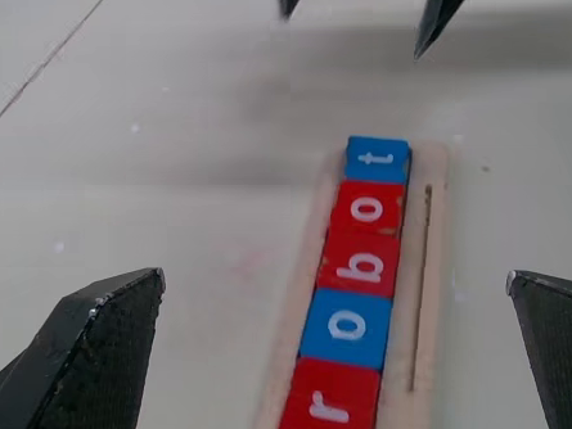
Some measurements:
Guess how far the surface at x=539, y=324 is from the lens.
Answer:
about 3.5in
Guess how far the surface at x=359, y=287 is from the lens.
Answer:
about 7.9in
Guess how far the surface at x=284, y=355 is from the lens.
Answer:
about 7.4in
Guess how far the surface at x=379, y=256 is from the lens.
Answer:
about 8.3in
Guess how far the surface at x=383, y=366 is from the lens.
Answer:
about 7.1in
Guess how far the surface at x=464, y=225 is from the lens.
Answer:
about 8.9in
